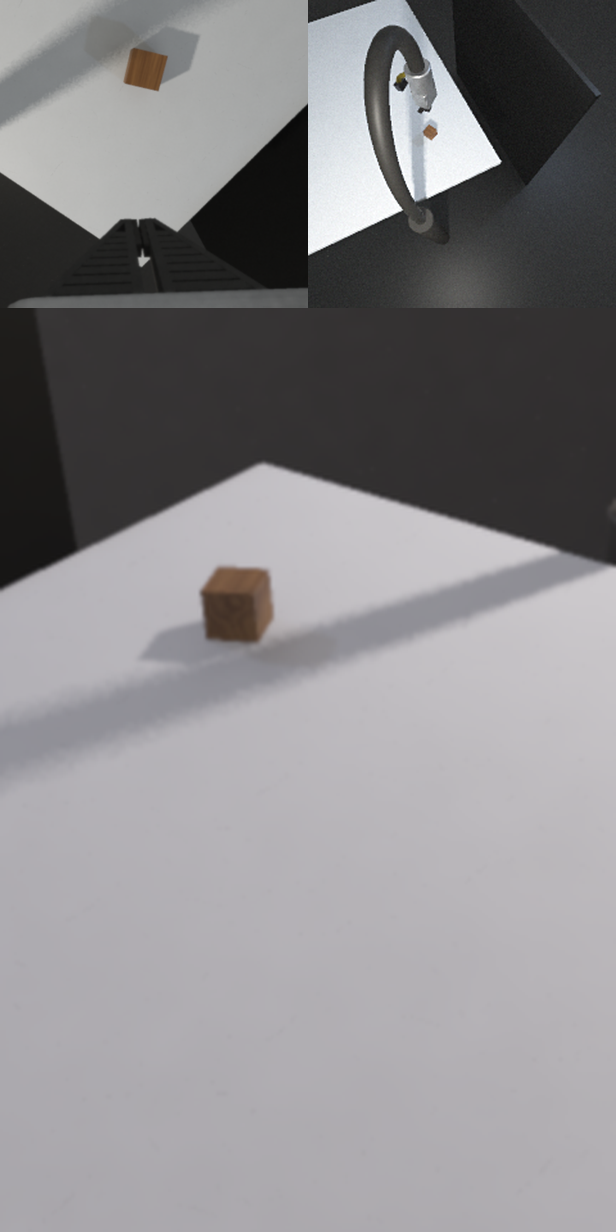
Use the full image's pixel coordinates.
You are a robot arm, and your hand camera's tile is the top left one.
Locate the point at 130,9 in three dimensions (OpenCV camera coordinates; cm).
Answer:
(-2.9, -17.0, 31.9)

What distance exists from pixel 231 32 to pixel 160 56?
105mm

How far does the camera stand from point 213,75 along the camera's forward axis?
361 mm

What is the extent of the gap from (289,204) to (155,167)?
47.2 centimetres

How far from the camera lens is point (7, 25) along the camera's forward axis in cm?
29.9

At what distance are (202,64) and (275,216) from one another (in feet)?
1.686

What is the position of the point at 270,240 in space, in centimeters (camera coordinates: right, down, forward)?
(27.1, 20.3, 69.0)

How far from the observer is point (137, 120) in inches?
14.26

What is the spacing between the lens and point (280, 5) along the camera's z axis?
1.144 feet

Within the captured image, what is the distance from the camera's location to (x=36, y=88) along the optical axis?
12.85 inches

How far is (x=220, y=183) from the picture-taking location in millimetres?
413

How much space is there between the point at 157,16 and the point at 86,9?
85 millimetres

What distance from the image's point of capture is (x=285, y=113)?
1.295 feet

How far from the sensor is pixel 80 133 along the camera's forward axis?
1.163ft
